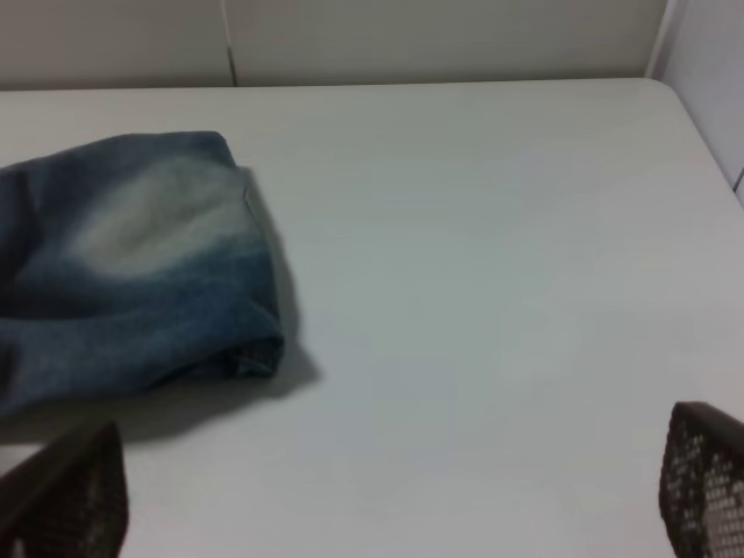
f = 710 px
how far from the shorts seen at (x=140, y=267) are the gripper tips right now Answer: 14.9 inches.
